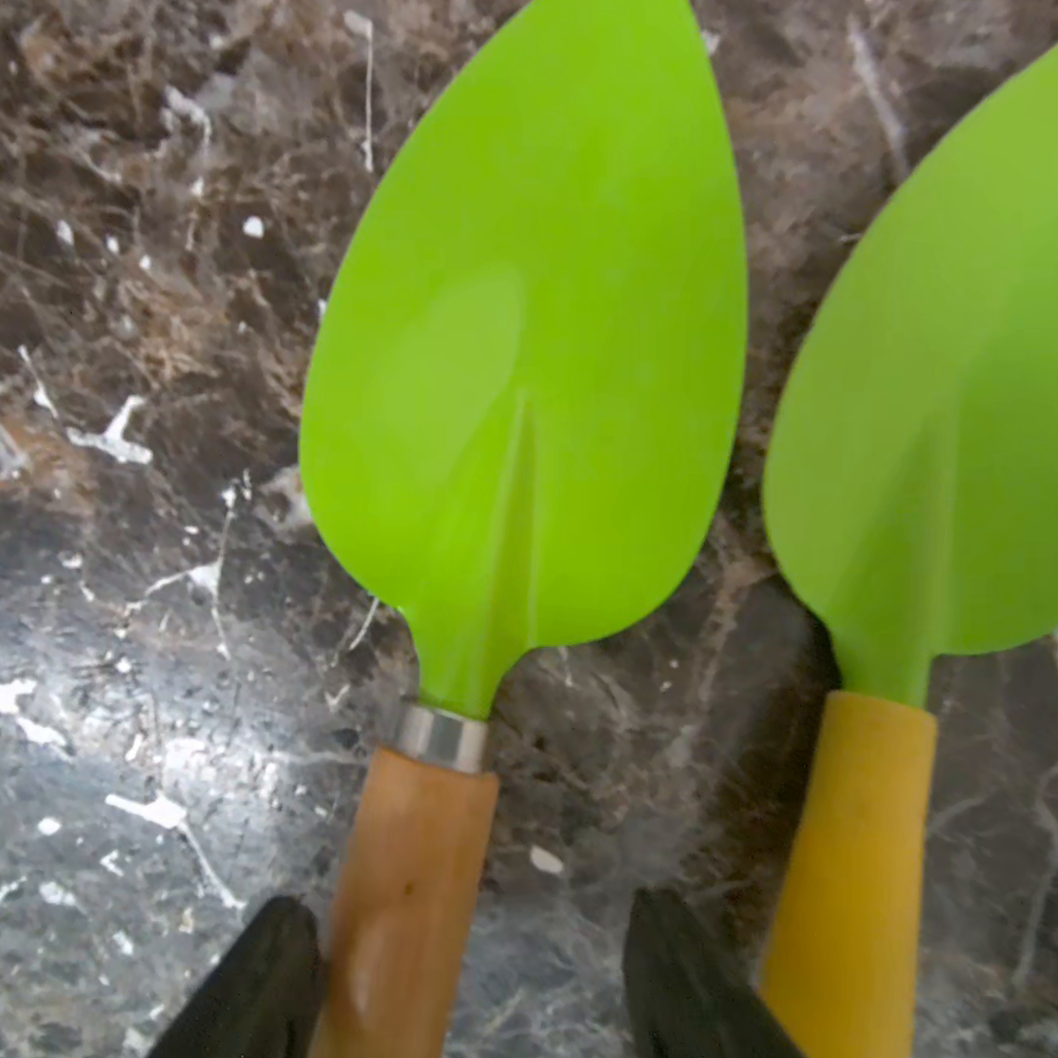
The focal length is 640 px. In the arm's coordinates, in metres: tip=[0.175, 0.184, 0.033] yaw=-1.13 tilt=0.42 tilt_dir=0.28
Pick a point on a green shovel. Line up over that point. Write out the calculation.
Green shovel: pixel (523, 372)
Where the gripper would land: (476, 918)
Offset right in the picture ≈ 0.008 m
Offset up in the picture ≈ 0.079 m
Picture right, in the arm's axes = (cos(yaw), sin(yaw)) = (cos(-1.13), sin(-1.13)) = (0.427, -0.904)
Picture up, in the arm's axes = (-sin(yaw), cos(yaw)) = (0.904, 0.427)
Move = offset right · picture right + offset up · picture up = 0.008 · (0.427, -0.904) + 0.079 · (0.904, 0.427) = (0.075, 0.027) m
New position = tip + move = (0.175, 0.184) + (0.075, 0.027) = (0.250, 0.211) m
Length of the move = √(0.075² + 0.027²) = 0.080 m
Already lined up (within 0.02 m)? 0.080 ≥ 0.02, so no
